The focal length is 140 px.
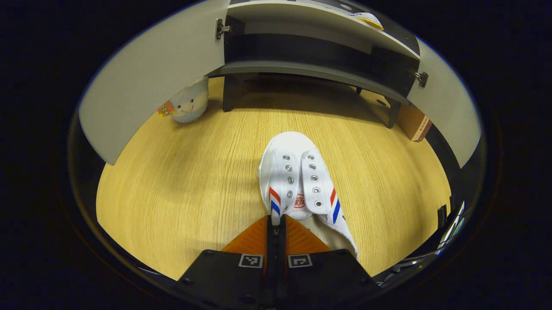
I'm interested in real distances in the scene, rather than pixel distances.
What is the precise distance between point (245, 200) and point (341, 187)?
149 mm

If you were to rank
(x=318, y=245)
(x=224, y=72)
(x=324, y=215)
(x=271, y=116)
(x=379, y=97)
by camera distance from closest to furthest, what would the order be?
(x=318, y=245) → (x=324, y=215) → (x=224, y=72) → (x=271, y=116) → (x=379, y=97)

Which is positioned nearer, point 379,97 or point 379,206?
point 379,206

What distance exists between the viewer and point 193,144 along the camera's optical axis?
23.6 cm

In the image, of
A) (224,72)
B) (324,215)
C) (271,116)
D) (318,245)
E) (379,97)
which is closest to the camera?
(318,245)

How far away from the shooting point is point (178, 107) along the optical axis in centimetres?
20.8

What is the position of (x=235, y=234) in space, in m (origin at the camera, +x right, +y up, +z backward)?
(-0.054, -0.118, -0.151)

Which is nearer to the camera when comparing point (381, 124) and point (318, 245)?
point (318, 245)

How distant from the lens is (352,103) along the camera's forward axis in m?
0.362

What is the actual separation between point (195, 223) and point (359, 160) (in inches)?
11.99

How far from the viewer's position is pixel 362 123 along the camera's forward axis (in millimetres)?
301

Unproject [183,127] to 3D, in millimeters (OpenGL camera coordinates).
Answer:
(-219, 80, -265)

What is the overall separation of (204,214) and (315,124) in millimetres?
284

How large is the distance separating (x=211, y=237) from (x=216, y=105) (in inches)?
13.09

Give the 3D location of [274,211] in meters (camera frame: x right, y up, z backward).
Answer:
(-0.002, -0.062, -0.129)

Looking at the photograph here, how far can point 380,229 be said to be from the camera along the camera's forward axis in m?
0.150

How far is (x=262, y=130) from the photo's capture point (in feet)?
0.867

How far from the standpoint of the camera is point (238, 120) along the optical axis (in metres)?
0.280

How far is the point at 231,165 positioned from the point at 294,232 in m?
0.154

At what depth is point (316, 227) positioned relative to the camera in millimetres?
148

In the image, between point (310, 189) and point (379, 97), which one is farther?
point (379, 97)

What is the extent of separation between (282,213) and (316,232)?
0.064m

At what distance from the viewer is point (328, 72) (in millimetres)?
197
